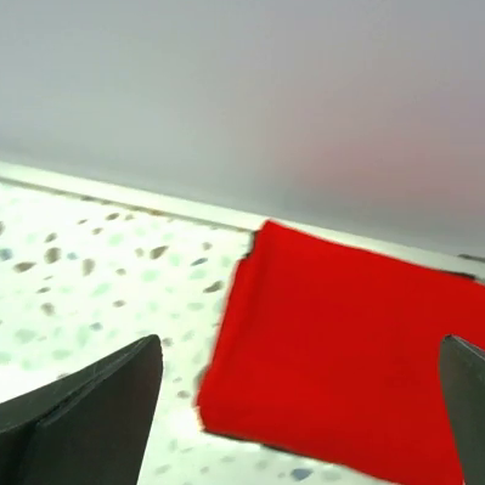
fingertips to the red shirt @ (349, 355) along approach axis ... 17.1 cm
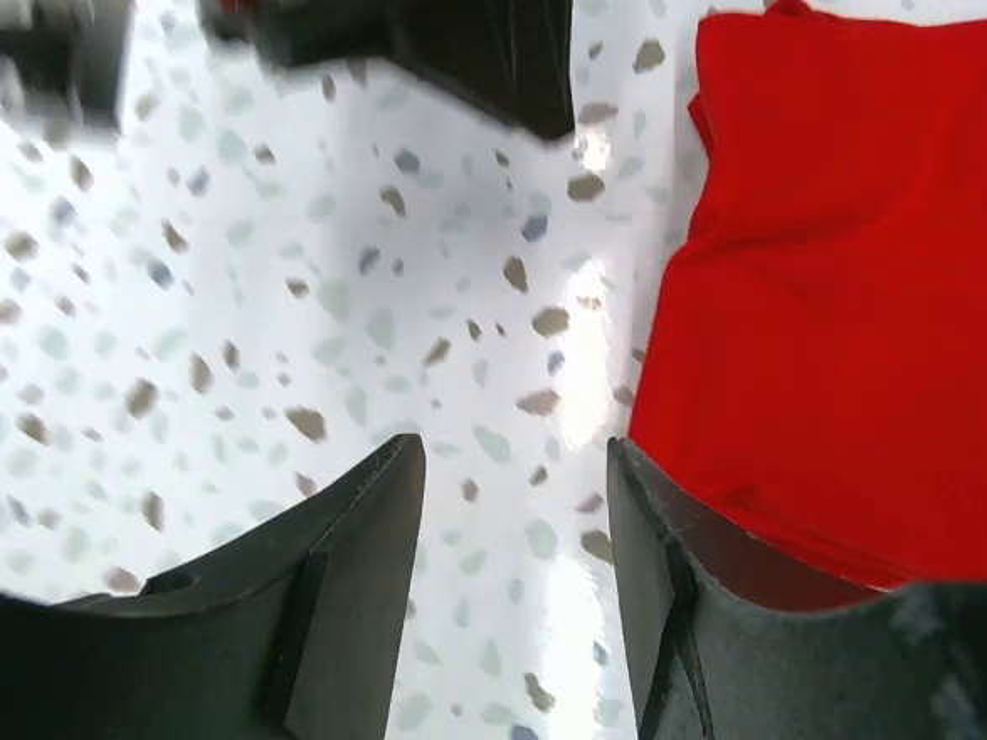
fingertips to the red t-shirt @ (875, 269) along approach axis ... 12.4 cm
